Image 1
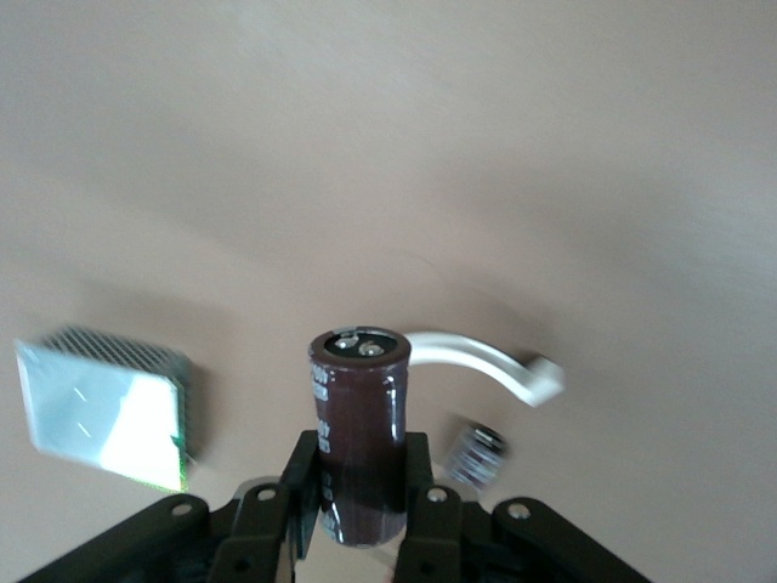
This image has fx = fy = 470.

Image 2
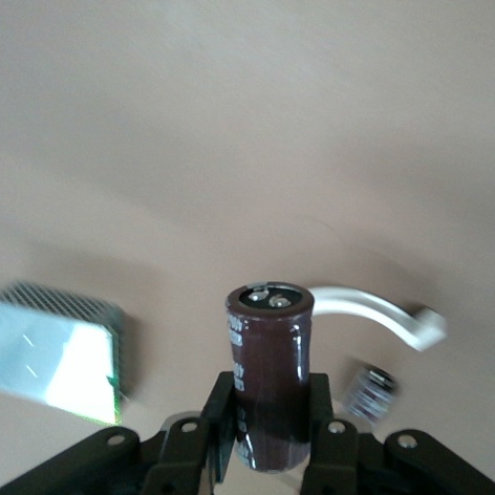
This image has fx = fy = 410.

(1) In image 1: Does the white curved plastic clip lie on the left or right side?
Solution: right
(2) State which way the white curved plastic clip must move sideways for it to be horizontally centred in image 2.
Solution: left
